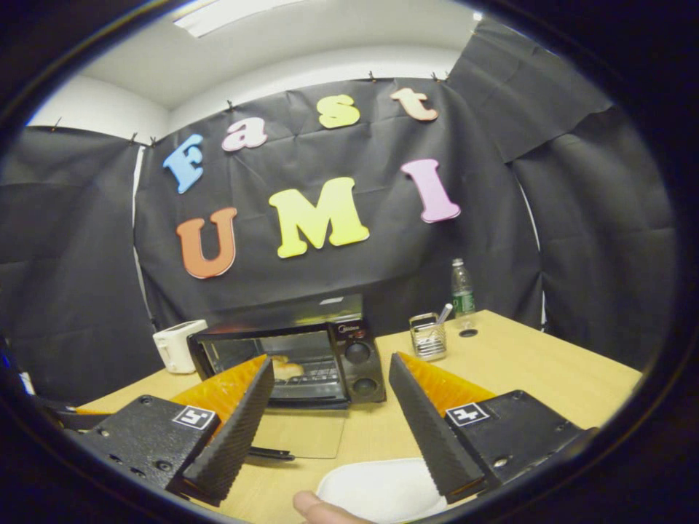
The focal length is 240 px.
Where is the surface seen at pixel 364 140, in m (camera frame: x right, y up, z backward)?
(0.080, 0.625, -0.927)

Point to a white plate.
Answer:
(381, 487)

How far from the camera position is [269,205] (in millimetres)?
915

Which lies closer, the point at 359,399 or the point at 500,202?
the point at 359,399

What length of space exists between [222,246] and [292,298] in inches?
15.93

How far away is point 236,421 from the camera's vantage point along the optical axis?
6.7 centimetres

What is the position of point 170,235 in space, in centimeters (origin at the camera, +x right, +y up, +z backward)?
(-88.7, 15.9, -90.9)

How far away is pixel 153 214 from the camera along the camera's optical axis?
899mm

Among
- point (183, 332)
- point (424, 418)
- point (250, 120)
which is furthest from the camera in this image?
point (250, 120)

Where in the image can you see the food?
(285, 370)

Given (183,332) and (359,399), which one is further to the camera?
(183,332)

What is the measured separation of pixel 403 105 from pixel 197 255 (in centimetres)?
130.8

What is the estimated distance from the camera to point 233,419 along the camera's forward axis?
66 millimetres

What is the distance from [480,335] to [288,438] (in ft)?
1.841

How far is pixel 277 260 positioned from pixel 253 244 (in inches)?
5.11

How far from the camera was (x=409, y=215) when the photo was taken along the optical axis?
0.864 m

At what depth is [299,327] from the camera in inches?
13.81

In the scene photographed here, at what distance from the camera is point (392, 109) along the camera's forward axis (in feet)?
3.022

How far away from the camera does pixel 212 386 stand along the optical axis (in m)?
0.091
